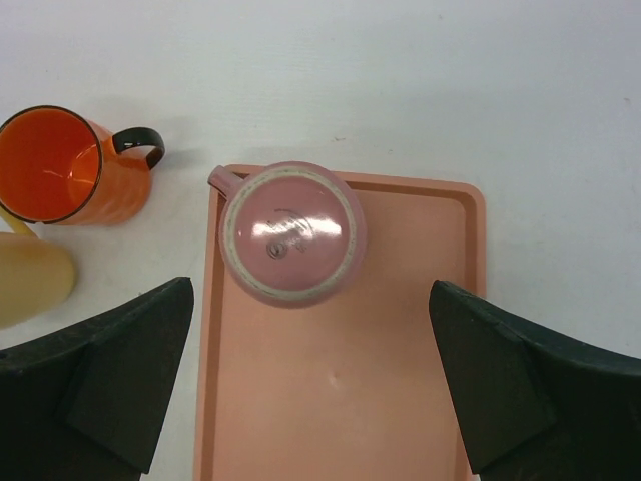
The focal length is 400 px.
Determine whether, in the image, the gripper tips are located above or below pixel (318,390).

above

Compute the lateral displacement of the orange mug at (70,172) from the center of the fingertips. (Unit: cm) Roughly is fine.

23 centimetres left

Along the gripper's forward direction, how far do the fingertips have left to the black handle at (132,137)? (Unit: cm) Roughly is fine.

approximately 17 centimetres

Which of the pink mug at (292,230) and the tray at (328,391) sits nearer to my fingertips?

the pink mug

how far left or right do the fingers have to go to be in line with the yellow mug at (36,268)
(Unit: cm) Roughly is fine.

22 centimetres left

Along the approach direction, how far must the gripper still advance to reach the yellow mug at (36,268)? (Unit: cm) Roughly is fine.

approximately 10 centimetres

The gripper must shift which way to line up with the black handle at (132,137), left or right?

left

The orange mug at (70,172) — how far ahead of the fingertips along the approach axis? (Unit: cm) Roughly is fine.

approximately 20 centimetres

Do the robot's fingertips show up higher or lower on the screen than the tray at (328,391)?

higher

